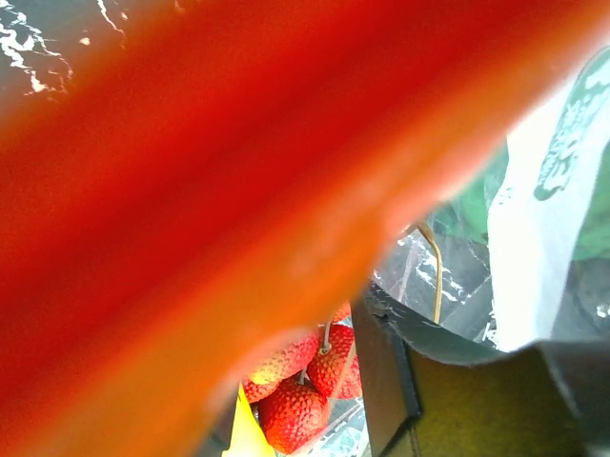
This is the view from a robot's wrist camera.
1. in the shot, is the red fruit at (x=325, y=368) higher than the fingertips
No
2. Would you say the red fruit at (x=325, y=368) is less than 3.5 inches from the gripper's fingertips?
No
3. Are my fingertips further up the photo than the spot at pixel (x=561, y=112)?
No
